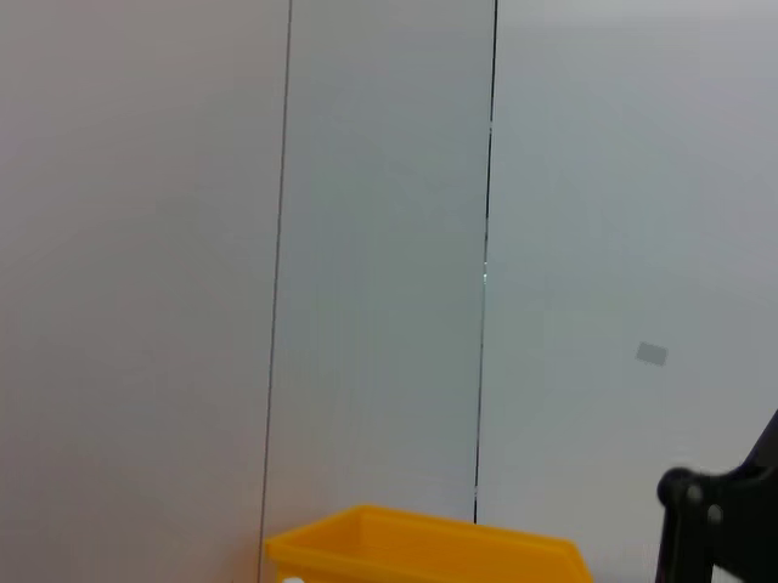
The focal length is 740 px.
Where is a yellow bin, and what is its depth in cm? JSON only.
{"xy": [368, 543], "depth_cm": 61.8}
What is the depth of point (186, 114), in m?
0.495
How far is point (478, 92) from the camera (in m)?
0.897
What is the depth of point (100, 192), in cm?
43.8
